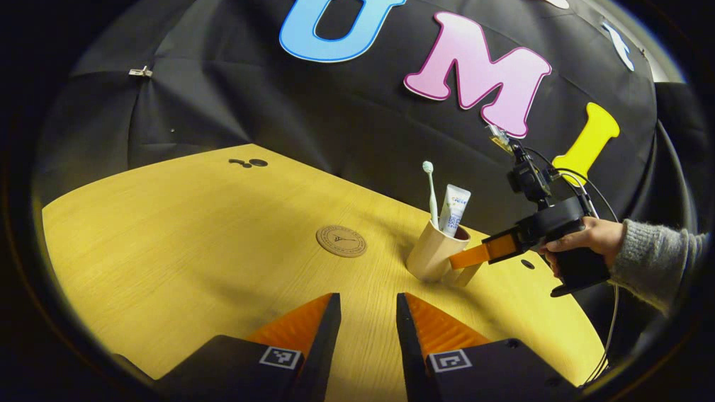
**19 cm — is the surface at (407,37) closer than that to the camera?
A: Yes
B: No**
B

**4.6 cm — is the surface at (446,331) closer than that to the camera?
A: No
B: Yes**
A

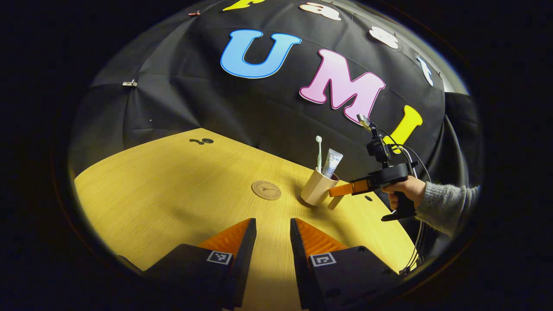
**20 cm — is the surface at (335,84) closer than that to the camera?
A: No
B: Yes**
A

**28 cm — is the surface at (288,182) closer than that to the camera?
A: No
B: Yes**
A

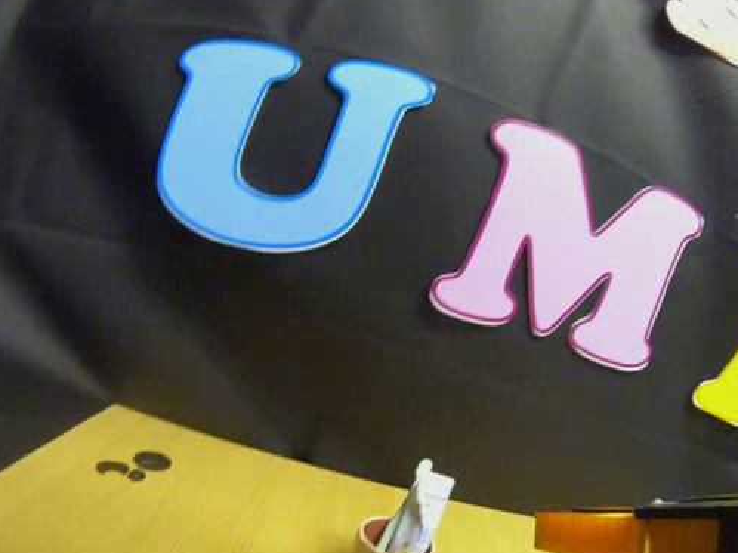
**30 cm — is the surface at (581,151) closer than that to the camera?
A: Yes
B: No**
B

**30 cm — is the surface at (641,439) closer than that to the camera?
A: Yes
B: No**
B

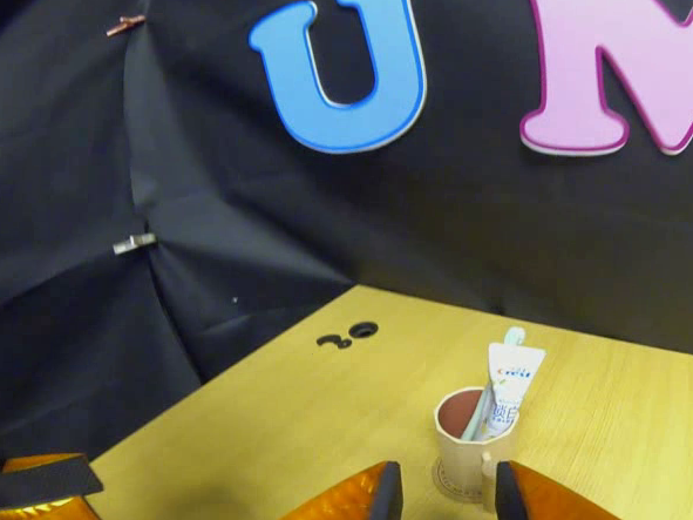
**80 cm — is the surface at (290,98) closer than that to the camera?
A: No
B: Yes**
B

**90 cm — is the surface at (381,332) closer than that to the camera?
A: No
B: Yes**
B

